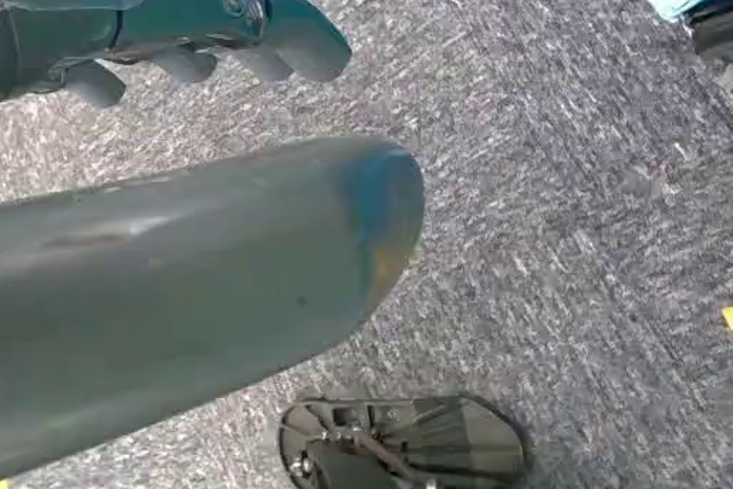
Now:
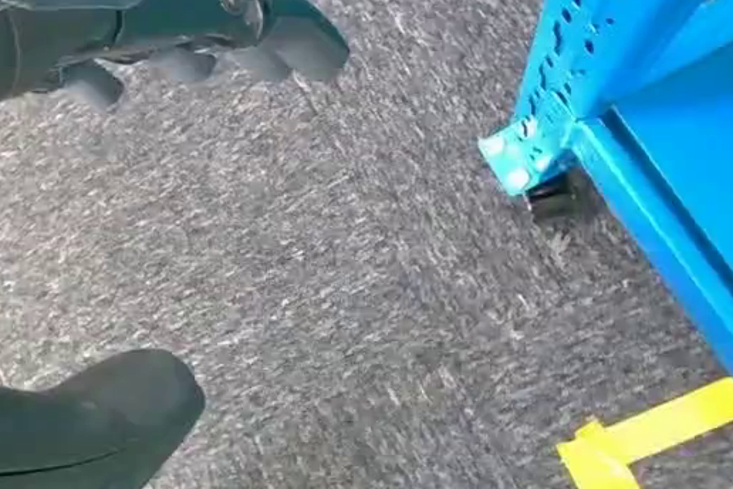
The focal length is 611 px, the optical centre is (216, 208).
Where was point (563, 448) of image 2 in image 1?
[731, 314]
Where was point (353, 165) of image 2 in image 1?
[470, 19]
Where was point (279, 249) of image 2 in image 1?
[390, 119]
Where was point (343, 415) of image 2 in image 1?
[463, 288]
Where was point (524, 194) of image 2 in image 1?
[683, 18]
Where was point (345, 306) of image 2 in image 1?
[465, 173]
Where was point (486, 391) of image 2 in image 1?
[633, 255]
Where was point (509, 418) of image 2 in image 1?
[661, 283]
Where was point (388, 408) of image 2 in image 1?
[515, 279]
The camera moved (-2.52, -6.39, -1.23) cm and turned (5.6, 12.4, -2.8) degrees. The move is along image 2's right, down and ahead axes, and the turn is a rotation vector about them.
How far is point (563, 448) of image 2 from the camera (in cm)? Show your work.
Match in image 1: (731, 314)
Lens distortion: too large to triangulate
Depth by eye ≈ 51.7 cm
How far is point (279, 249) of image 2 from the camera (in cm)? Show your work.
Match in image 1: (390, 119)
Lens distortion: small
With the camera's turn undone = (390, 119) rotated by (-5.6, -12.4, 2.8) degrees = (255, 187)
Shift in y = 187 - 249 = -62 px
Pixels from centre = 187 - 208 = -21 px
Depth = (focal length · move down - pixels from centre · move ahead) / shift = (611 · (-6.39) - (-21) · (-1.23)) / (-62) = (-3904.29 - 25.83) / (-62) = -3930.12 / (-62) = 63.4 cm
